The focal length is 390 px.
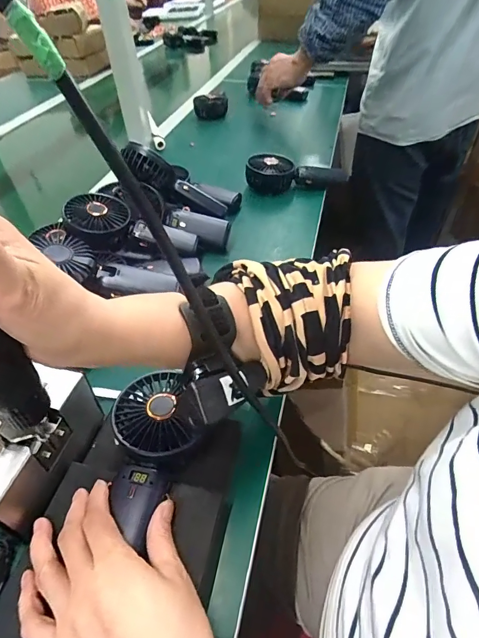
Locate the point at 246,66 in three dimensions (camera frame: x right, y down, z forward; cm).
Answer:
(2.1, -73.5, 117.0)

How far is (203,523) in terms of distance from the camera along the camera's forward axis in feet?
0.987

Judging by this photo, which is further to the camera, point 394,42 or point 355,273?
point 394,42

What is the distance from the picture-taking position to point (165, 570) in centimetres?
24.8

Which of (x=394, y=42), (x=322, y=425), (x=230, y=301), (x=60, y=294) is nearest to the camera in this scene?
(x=60, y=294)

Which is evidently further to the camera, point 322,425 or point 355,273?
point 322,425

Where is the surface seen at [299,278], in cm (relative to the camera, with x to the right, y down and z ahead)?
(4.7, -3.1, 30.5)

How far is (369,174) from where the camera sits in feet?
3.187

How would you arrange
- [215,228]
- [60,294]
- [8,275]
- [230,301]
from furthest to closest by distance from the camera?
1. [215,228]
2. [230,301]
3. [60,294]
4. [8,275]

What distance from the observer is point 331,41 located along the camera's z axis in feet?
2.373

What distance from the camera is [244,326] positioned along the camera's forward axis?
0.292 m

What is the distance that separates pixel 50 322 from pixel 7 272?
3.3 cm

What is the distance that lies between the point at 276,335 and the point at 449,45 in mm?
872

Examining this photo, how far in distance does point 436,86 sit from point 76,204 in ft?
2.637

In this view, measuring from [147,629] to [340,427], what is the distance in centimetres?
50.6

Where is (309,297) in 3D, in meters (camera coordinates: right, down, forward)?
(0.053, -0.016, 0.300)

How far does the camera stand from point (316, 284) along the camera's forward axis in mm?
315

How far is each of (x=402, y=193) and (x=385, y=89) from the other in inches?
10.17

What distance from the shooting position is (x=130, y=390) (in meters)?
0.360

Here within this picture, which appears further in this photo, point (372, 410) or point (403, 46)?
point (403, 46)

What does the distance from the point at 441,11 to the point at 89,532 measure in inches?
39.38

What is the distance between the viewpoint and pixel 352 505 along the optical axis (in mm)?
489

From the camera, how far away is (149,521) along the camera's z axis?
11.04 inches
